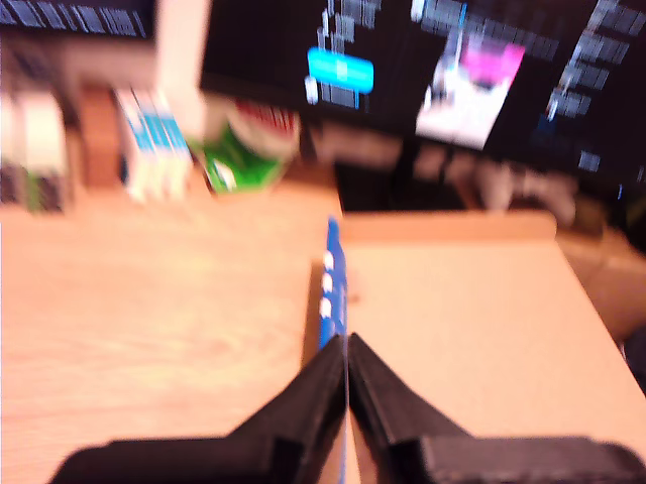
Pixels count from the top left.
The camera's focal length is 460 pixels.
What's the distance to the surface at x=301, y=167 from the camera position? I need it in metres. Answer: 0.61
Estimate the camera's range to the surface at x=89, y=111. I need it in metres. Answer: 0.45
How far does the surface at x=450, y=134 lie from the point of view of this shot? I need it in metres. Answer: 0.50
How do the surface at x=602, y=231 and the surface at x=459, y=244 compare, which is closer to the camera? Answer: surface at x=459, y=244
